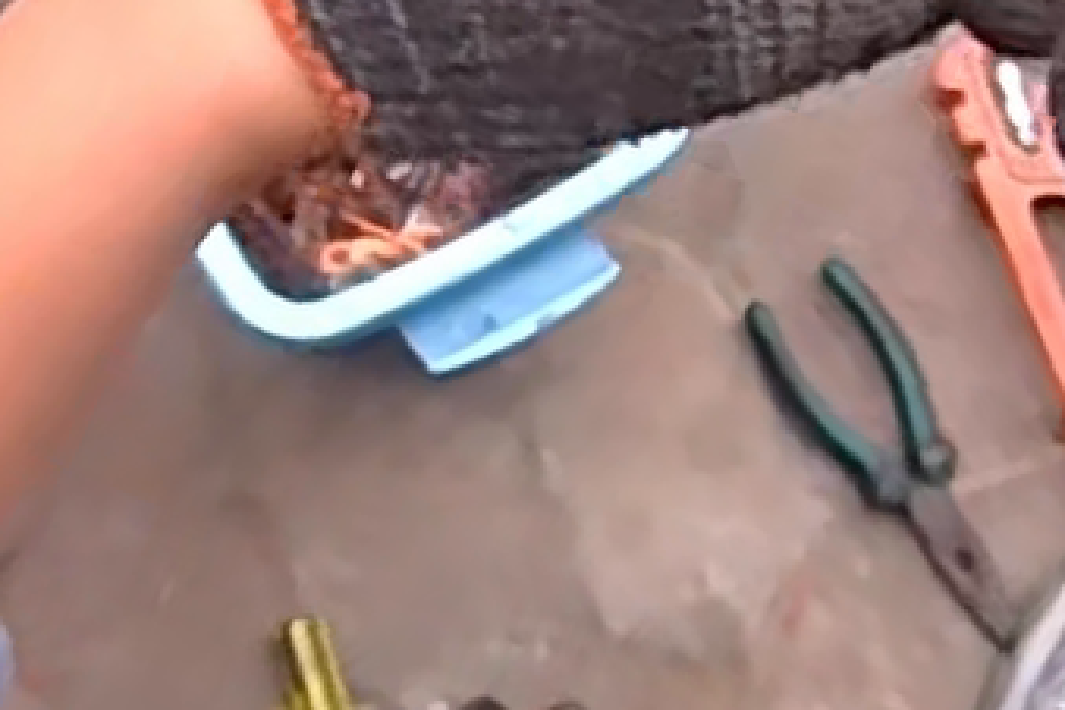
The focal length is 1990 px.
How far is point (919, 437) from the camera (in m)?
0.863
